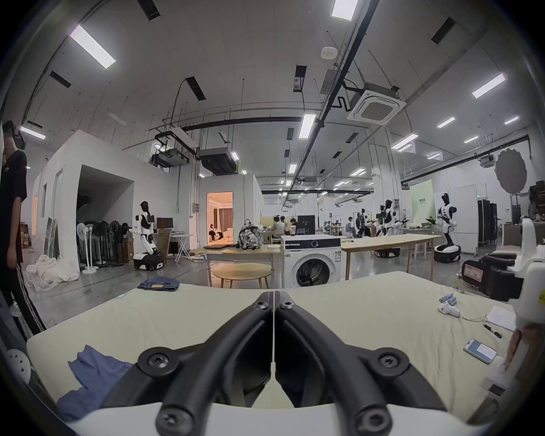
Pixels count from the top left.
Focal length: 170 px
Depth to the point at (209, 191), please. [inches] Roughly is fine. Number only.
259
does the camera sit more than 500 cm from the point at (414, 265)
nope
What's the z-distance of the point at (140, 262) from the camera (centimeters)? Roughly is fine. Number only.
278
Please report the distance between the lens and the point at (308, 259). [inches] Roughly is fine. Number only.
62
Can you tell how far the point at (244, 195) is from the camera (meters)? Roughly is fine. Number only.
6.60
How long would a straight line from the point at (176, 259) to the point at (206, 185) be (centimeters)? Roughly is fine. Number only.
366
